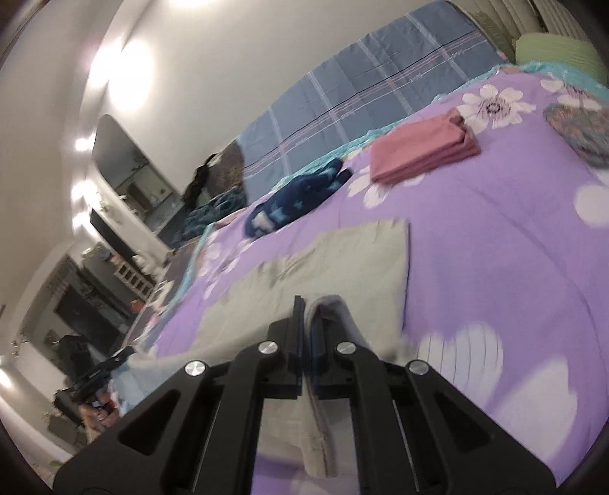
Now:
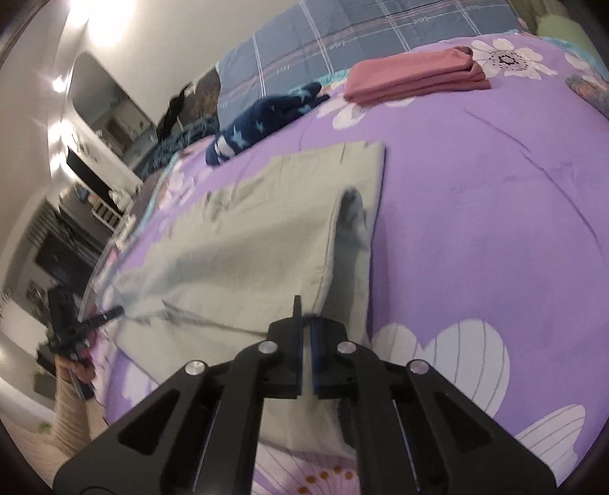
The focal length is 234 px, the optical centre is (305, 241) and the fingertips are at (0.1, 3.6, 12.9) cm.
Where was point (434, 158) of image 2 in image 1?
[442, 229]
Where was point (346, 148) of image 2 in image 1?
[379, 227]
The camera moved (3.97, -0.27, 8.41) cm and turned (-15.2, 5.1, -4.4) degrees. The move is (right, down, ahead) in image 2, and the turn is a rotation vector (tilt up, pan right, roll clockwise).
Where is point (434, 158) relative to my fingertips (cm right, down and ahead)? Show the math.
Same point in image 1: (442, 229)
Lens distortion: too large to triangulate
Estimated depth ≈ 15.5 cm
Right of the camera ≈ 10.1 cm
Down from the camera ≈ -6.5 cm
Offset = (right, down, depth) - fingertips = (10.1, -6.5, 15.5) - (0.1, 3.6, 12.9) = (10.0, -10.1, 2.6) cm
Between the fingers? no
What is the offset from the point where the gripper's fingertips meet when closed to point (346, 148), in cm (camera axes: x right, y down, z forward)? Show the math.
Same point in image 1: (379, 227)
Lens distortion: too large to triangulate
Estimated depth ≈ 22.9 cm
Right of the camera ≈ 4.3 cm
Down from the camera ≈ -9.7 cm
Offset = (right, down, depth) - fingertips = (4.3, -9.7, 22.9) - (0.1, 3.6, 12.9) = (4.2, -13.3, 10.0) cm
Between the fingers? no
